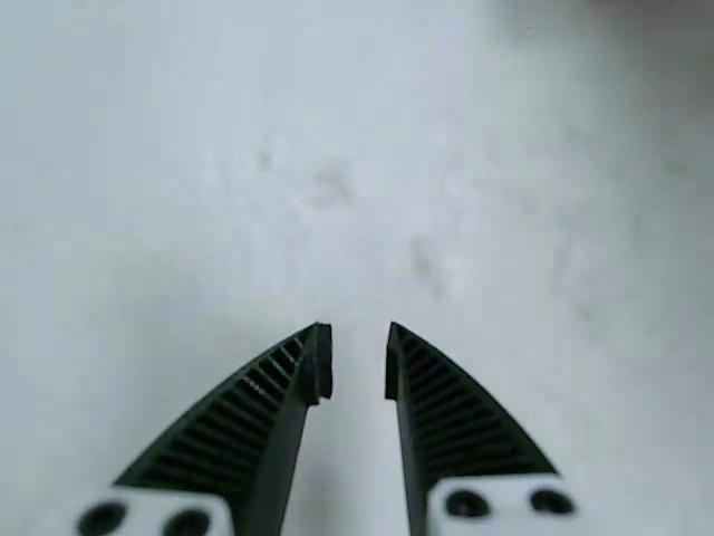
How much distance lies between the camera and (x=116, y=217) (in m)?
0.224

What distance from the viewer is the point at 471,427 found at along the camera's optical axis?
94mm

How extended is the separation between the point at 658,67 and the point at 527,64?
1.85 inches

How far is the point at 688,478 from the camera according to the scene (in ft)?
0.458

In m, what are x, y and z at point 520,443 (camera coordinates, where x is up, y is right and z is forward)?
(-0.031, 0.028, 0.088)

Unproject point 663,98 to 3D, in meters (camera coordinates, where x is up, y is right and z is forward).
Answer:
(0.060, 0.110, 0.182)

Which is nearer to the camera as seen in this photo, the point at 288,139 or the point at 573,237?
the point at 573,237

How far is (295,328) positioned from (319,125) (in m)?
0.089

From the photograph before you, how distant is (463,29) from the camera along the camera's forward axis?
21.5 cm

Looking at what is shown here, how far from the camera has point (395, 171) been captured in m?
0.198

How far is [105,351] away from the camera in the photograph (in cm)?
20.0

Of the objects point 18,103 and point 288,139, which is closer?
point 288,139

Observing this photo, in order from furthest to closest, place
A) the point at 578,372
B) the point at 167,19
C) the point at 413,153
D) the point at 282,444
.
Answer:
the point at 167,19 → the point at 413,153 → the point at 578,372 → the point at 282,444

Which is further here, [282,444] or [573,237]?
[573,237]

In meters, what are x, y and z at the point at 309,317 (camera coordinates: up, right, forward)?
(-0.019, -0.018, 0.184)

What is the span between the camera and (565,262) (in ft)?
0.555

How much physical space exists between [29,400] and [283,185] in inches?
5.20

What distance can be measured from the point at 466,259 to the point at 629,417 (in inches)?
2.71

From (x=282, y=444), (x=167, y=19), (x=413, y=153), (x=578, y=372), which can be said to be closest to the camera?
(x=282, y=444)

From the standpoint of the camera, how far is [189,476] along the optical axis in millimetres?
85

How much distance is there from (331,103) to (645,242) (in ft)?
0.436

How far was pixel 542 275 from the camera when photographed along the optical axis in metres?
0.169
